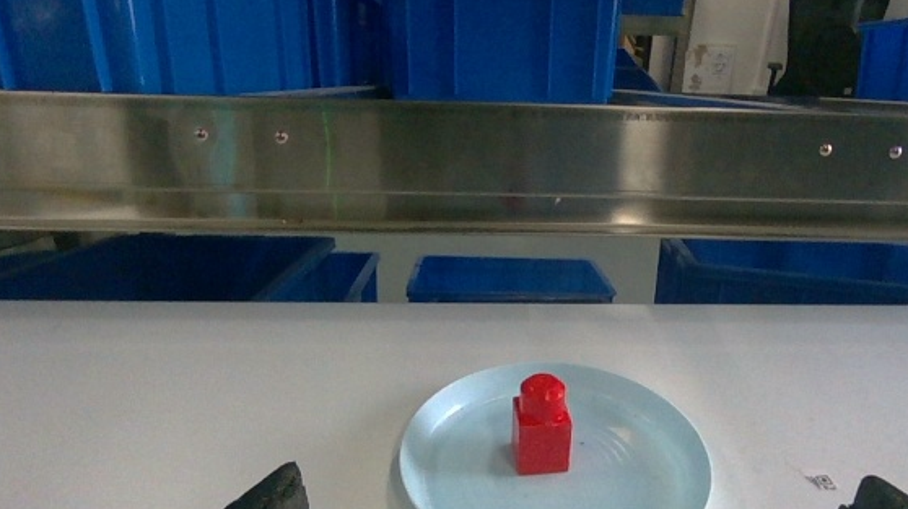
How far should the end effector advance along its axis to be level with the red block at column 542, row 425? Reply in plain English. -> The forward distance from the fingertips along the gripper's pointing direction to the red block at column 542, row 425 is 22.2 centimetres.
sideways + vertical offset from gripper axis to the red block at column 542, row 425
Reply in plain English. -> To line the gripper up with the red block at column 542, row 425 in its own frame, it should move 0.1 centimetres to the right and 15.8 centimetres down.
